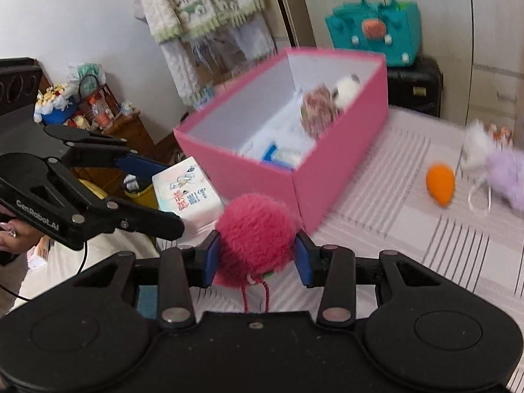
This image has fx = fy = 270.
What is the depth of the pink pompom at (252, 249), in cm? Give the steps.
Physical span ≈ 4.9 cm
Edges: (245, 286), (263, 195)
Apparent span = √((263 − 245)² + (286 − 195)²) = 93 px
Depth = focal length × physical span / apparent span = 270 × 4.9 / 93 = 14.2 cm
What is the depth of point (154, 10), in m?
0.926
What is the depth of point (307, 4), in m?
1.005
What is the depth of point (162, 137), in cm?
184.2
